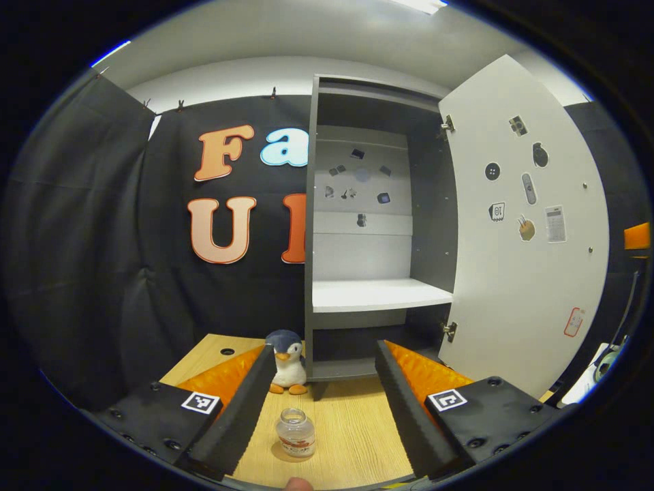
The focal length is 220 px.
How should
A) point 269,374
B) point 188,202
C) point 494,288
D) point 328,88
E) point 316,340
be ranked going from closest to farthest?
point 269,374
point 494,288
point 328,88
point 316,340
point 188,202

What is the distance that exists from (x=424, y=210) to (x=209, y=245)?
2.861 ft

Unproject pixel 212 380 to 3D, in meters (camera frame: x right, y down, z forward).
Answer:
(-0.062, 0.083, 0.085)

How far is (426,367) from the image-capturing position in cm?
10.0

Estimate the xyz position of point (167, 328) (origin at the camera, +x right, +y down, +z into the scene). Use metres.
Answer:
(-0.790, 0.465, 0.792)

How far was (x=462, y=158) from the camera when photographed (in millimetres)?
429

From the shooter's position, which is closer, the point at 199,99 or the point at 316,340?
the point at 316,340

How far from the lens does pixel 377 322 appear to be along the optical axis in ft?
2.43

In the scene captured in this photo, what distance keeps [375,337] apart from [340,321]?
0.14m

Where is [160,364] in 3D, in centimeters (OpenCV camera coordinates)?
(-81.1, 66.0, 67.1)

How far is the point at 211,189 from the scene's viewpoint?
34.01 inches

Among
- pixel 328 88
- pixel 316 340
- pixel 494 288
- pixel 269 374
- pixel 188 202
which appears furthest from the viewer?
pixel 188 202

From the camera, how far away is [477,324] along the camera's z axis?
0.36 m

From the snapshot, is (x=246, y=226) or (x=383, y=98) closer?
(x=383, y=98)

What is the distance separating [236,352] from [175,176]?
0.96m

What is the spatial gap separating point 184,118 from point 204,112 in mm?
132

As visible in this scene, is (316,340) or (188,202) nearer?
(316,340)

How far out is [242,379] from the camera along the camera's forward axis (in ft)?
0.30

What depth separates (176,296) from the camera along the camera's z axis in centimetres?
83.7

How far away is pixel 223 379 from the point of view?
3.48 inches

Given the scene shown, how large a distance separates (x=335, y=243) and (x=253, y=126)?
31.84 inches

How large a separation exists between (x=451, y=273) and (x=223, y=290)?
2.892 ft

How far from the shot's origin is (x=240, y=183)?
2.902 feet
